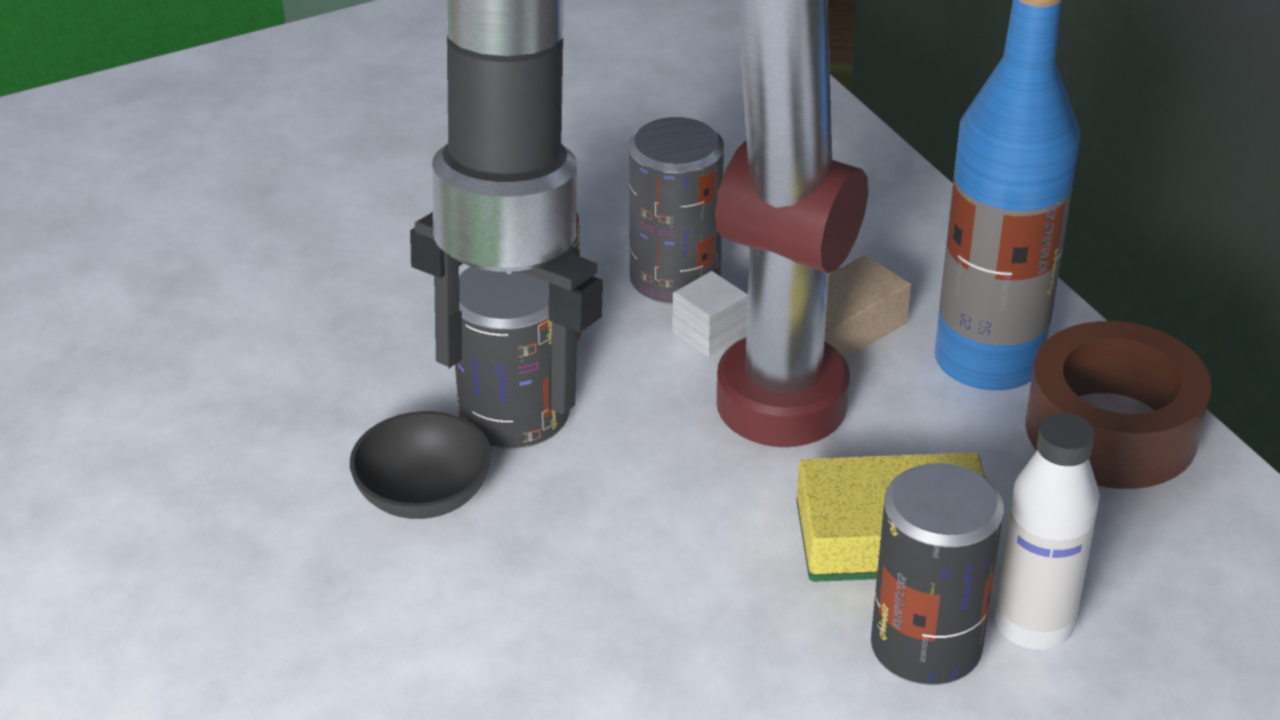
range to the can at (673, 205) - 5ft.
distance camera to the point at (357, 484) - 4ft.
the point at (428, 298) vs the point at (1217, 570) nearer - The point at (1217, 570).
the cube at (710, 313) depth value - 5ft.
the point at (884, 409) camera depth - 5ft.
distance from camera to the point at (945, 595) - 4ft.
